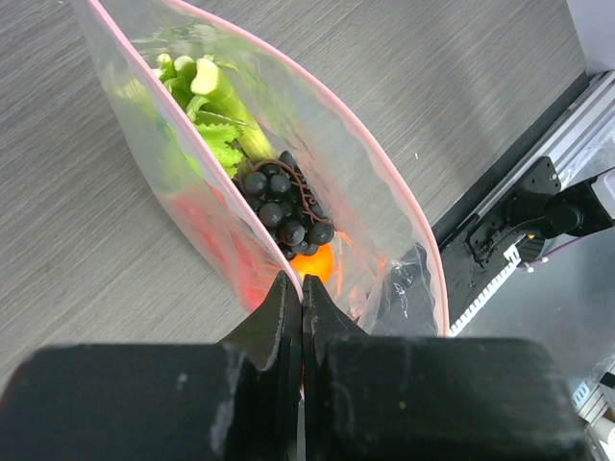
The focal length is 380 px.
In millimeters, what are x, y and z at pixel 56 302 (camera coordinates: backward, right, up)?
(-355, -240, -66)

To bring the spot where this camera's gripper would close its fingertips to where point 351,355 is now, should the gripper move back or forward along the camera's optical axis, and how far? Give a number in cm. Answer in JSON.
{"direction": "back", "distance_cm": 11.5}

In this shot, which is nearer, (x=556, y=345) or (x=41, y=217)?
(x=41, y=217)

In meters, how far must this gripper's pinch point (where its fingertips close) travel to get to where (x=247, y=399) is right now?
0.108

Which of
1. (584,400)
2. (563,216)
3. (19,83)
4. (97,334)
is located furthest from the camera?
(584,400)

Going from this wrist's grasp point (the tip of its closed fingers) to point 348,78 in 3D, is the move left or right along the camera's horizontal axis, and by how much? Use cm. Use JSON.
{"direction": "right", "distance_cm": 5.0}

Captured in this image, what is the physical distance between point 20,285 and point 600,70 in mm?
882

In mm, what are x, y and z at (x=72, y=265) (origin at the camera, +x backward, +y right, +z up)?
(-356, -225, -31)

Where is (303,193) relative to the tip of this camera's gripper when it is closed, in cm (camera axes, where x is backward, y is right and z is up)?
(-5.3, 0.0, 3.9)

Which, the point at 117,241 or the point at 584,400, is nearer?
the point at 117,241

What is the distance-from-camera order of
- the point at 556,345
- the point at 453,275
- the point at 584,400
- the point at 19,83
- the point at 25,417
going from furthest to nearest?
the point at 584,400 → the point at 556,345 → the point at 453,275 → the point at 19,83 → the point at 25,417

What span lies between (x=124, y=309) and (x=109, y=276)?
38 millimetres

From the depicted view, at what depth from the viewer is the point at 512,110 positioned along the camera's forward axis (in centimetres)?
55.2

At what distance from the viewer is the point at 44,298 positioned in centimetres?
35.1

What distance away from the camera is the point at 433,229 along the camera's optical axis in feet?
1.744

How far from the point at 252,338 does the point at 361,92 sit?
1.375ft

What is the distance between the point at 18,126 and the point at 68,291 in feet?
0.506

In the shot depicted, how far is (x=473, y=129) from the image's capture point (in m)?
0.526

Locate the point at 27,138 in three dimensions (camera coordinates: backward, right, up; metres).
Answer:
(-0.327, -0.246, 0.082)

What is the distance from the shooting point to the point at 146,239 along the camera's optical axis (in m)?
0.379

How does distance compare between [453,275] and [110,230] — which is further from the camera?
[453,275]

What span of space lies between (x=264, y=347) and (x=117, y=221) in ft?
1.119

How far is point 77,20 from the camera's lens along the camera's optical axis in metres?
0.328

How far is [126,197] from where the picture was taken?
0.366 meters

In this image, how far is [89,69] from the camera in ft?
1.107

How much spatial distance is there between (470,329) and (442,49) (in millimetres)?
409

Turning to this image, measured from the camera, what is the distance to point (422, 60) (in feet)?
1.558
